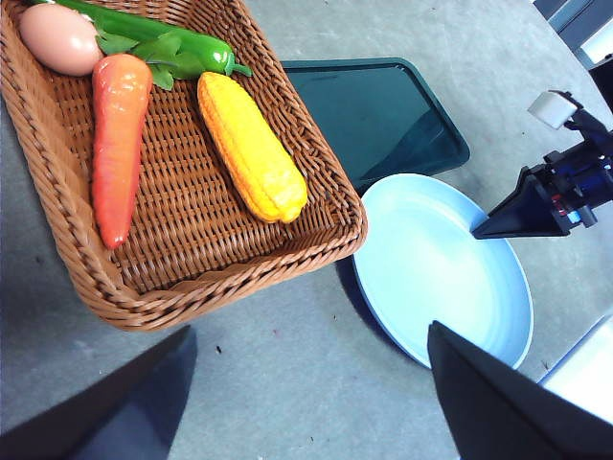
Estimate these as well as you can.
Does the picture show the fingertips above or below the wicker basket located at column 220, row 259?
Below

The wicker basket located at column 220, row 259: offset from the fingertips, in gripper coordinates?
Left by 0.067 m, down by 0.057 m, forward by 0.178 m

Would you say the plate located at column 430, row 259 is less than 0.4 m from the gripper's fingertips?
Yes

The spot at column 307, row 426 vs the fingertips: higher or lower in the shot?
Lower

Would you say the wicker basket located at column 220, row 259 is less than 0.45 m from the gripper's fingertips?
Yes

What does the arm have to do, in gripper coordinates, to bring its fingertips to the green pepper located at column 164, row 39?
Left by 0.116 m, up by 0.091 m, forward by 0.260 m

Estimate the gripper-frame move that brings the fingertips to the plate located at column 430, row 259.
Right by 0.112 m, down by 0.103 m, forward by 0.282 m

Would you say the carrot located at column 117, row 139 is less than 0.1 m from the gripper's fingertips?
No

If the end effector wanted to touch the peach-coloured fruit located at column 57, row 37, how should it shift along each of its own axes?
Left by 0.175 m, up by 0.090 m, forward by 0.218 m

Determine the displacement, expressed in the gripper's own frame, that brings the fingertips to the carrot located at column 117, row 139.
Left by 0.129 m, up by 0.027 m, forward by 0.182 m

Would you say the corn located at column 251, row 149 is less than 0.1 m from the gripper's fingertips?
No

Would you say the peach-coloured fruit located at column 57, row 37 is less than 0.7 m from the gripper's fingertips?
Yes

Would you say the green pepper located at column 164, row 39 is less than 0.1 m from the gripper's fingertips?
No

